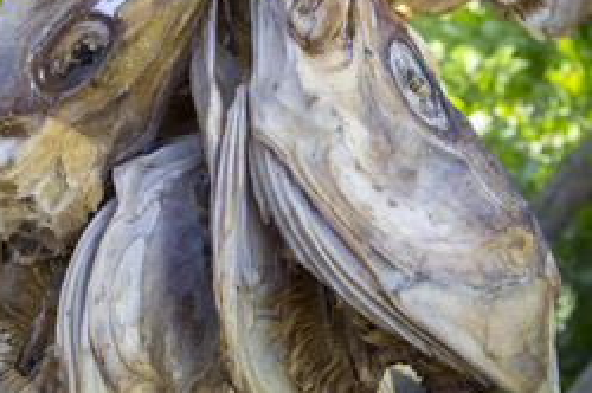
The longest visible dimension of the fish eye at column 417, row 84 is 44 millimetres.
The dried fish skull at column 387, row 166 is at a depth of 646 millimetres.
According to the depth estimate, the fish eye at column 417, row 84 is 690 millimetres from the camera.
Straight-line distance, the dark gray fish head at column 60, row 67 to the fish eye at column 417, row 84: 155 millimetres.
